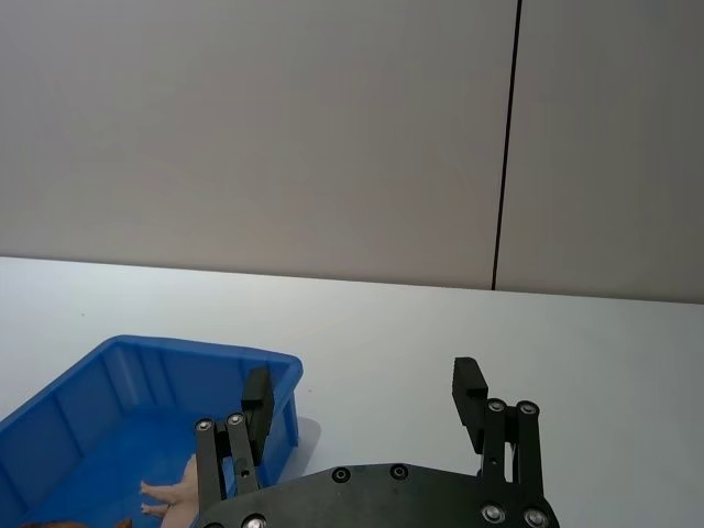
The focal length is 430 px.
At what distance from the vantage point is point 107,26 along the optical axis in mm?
503

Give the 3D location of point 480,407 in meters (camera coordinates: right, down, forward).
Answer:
(0.045, 0.050, 0.151)

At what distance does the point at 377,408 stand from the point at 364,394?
2.2 cm

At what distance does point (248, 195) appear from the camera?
0.565m

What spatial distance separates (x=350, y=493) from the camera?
11.2 centimetres

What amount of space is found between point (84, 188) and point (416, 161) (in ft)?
1.550

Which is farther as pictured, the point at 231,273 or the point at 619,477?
the point at 231,273

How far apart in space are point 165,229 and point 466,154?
0.424 metres

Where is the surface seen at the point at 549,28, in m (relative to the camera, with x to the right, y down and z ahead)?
(0.190, -0.226, 0.410)

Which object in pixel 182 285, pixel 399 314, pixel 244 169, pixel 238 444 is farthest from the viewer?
pixel 182 285

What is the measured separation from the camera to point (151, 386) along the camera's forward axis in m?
0.372

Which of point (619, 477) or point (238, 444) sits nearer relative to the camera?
point (238, 444)

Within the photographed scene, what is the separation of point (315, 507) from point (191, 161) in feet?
1.736

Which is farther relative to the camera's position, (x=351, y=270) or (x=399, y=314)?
(x=351, y=270)

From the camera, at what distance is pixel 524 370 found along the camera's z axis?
1.333 ft

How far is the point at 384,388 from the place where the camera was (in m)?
0.396

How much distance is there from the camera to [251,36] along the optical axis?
0.480 meters

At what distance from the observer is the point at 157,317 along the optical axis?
52.1cm

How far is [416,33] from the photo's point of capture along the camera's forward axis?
441mm

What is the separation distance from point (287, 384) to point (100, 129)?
46.8cm

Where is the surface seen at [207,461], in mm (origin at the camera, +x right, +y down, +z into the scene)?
(-46, 63, 137)

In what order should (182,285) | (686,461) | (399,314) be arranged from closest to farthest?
(686,461), (399,314), (182,285)

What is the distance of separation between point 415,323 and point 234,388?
215 mm
